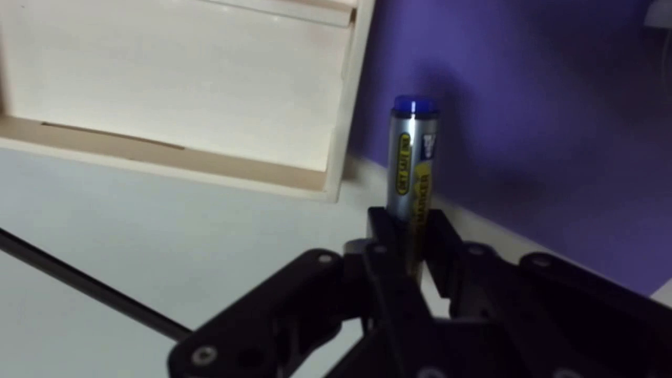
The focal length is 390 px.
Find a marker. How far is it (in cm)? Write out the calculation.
Position in the image: (413, 119)
Endpoints: (388, 187), (431, 190)
Span in the image = sqrt((431 - 388)^2 + (190 - 187)^2) = 43 px
True span ≈ 1.7 cm
Distance = focal length * true span / span in the image = 390 * 1.7 / 43 = 15.4 cm
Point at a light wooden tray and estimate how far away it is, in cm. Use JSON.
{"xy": [192, 90], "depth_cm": 20.3}
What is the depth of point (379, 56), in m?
0.191
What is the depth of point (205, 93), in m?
0.203
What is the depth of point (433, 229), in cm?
15.5
